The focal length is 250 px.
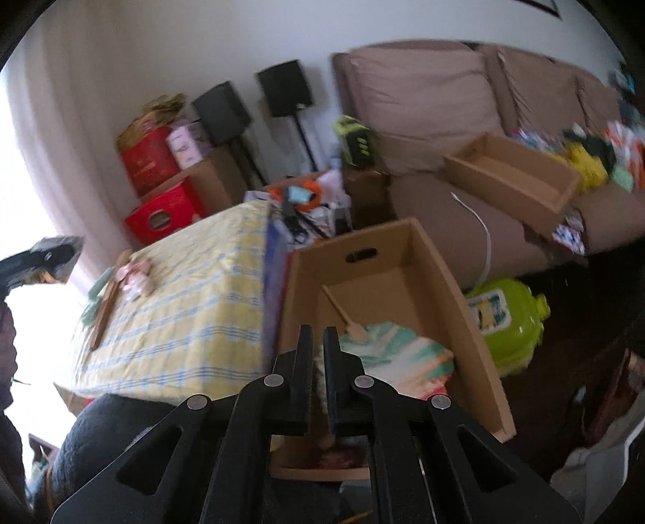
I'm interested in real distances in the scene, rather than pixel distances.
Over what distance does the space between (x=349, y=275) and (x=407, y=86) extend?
678 mm

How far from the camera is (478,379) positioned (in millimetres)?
213

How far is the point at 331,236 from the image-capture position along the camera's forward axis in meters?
0.676

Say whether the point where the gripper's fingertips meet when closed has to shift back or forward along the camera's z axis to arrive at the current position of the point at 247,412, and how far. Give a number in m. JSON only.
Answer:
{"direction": "back", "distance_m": 0.071}

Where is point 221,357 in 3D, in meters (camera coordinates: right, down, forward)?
(-0.093, 0.088, 0.219)

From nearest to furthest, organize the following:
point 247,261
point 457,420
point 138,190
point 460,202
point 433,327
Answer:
point 457,420 → point 247,261 → point 433,327 → point 460,202 → point 138,190

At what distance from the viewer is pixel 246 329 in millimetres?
259

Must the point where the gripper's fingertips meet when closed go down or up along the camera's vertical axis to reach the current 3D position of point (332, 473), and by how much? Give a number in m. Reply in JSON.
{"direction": "down", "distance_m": 0.155}

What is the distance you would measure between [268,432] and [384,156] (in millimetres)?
839

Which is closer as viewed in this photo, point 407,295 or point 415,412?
point 415,412

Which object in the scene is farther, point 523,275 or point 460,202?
point 460,202

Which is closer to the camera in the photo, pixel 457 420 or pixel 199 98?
pixel 457 420

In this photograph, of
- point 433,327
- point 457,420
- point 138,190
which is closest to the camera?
point 457,420

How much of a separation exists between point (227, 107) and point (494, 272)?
971 mm

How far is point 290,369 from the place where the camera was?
0.087 meters

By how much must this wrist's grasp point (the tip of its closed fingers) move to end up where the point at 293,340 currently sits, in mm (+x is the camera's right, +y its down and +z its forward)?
(-33, 65, 202)

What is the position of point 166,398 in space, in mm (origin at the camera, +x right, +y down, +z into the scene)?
(-153, 134, 193)

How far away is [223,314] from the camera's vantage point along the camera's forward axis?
0.838 ft

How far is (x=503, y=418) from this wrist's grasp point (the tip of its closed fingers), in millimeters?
203

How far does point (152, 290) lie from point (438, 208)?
25.90 inches

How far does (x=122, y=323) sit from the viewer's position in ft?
1.032

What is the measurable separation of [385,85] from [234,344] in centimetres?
86.3

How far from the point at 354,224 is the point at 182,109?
1.009 meters

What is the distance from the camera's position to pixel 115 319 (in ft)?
1.096

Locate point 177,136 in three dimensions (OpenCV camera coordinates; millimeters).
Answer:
(-513, -482, 717)

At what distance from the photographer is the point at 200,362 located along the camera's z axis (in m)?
0.209

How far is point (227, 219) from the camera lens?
447 mm
